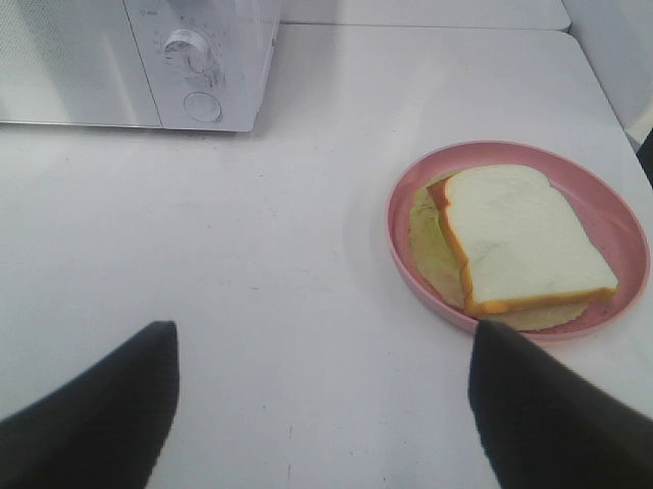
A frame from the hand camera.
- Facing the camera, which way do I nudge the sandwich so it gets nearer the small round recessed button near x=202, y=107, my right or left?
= right
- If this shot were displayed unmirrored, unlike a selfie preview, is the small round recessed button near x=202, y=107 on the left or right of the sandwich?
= left
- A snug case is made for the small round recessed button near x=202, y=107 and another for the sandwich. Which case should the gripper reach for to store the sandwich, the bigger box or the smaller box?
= the bigger box
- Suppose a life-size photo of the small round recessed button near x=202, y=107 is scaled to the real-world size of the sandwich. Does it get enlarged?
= yes
